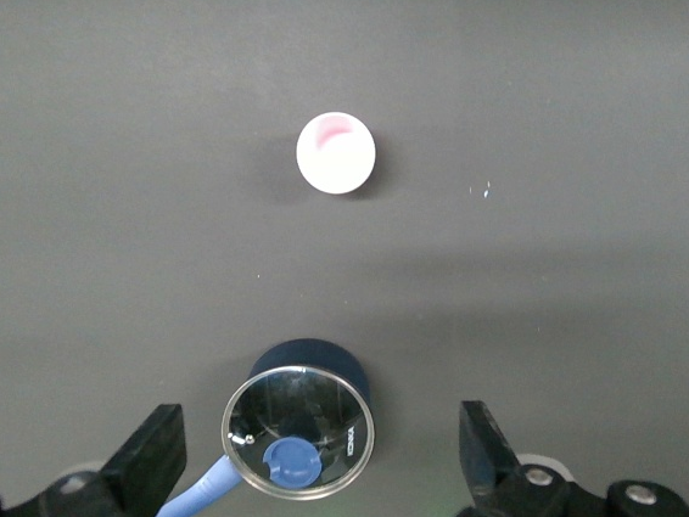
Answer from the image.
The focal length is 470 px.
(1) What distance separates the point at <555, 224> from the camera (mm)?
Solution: 549
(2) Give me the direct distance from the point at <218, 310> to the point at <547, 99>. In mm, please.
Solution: 459
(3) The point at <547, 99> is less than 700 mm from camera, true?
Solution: yes
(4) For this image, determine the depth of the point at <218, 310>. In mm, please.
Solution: 592
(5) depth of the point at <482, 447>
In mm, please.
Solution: 123
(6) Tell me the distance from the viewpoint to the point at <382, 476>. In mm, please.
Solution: 645
